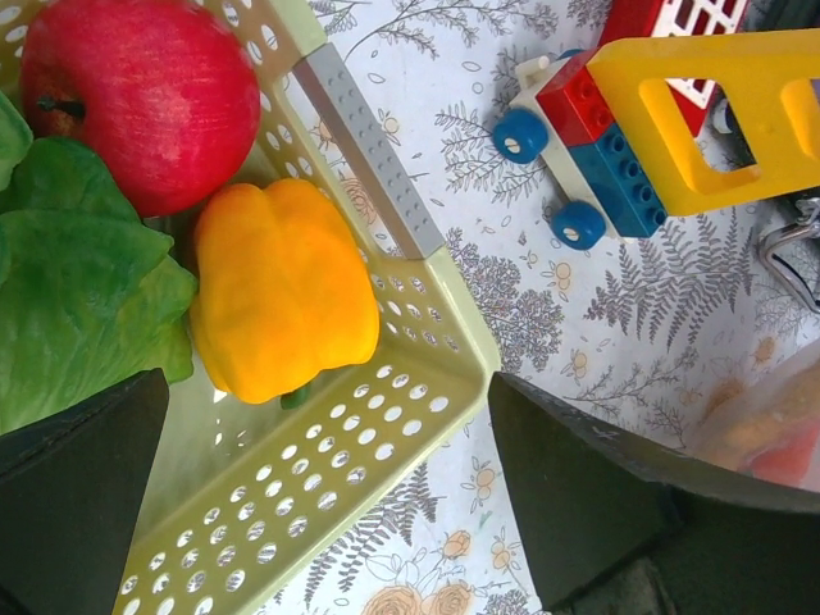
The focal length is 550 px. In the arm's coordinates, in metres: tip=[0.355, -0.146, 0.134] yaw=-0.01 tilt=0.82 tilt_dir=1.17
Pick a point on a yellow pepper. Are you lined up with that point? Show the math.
Yellow pepper: pixel (283, 314)
Where the gripper would land if it went straight down: (274, 349)
Error right in the picture ≈ 0.005 m
Error up in the picture ≈ 0.011 m
Picture right, in the arm's axes = (cos(yaw), sin(yaw)) = (cos(-0.01), sin(-0.01)) = (1.000, -0.010)
Picture up, in the arm's axes = (-sin(yaw), cos(yaw)) = (0.010, 1.000)
Move = error right × picture right + error up × picture up = 0.005 × (1.000, -0.010) + 0.011 × (0.010, 1.000) = (0.005, 0.011) m
Target = tip + move = (0.355, -0.146) + (0.005, 0.011) = (0.360, -0.135) m
Length of the move = √(0.005² + 0.011²) = 0.012 m
Lined up (within 0.02 m)? 0.012 < 0.02, so yes
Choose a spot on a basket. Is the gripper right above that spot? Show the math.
Basket: pixel (301, 464)
Where the gripper would land if it went straight down: (274, 349)
Error right in the picture ≈ 0.023 m
Error up in the picture ≈ -0.062 m
Picture right, in the arm's axes = (cos(yaw), sin(yaw)) = (cos(-0.01), sin(-0.01)) = (1.000, -0.010)
Picture up, in the arm's axes = (-sin(yaw), cos(yaw)) = (0.010, 1.000)
Move = error right × picture right + error up × picture up = 0.023 × (1.000, -0.010) + (-0.062) × (0.010, 1.000) = (0.022, -0.062) m
Target = tip + move = (0.355, -0.146) + (0.022, -0.062) = (0.377, -0.208) m
Length of the move = √(0.022² + (-0.062)²) = 0.066 m
Lined up (within 0.02 m)? 0.066 ≥ 0.02, so no
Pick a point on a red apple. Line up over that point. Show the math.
Red apple: pixel (140, 86)
Where the gripper would land if it went straight down: (274, 349)
Error right in the picture ≈ -0.042 m
Error up in the picture ≈ 0.084 m
Picture right, in the arm's axes = (cos(yaw), sin(yaw)) = (cos(-0.01), sin(-0.01)) = (1.000, -0.010)
Picture up, in the arm's axes = (-sin(yaw), cos(yaw)) = (0.010, 1.000)
Move = error right × picture right + error up × picture up = -0.042 × (1.000, -0.010) + 0.084 × (0.010, 1.000) = (-0.041, 0.084) m
Target = tip + move = (0.355, -0.146) + (-0.041, 0.084) = (0.314, -0.062) m
Length of the move = √((-0.041)² + 0.084²) = 0.093 m
Already lined up (within 0.02 m)? 0.093 ≥ 0.02, so no
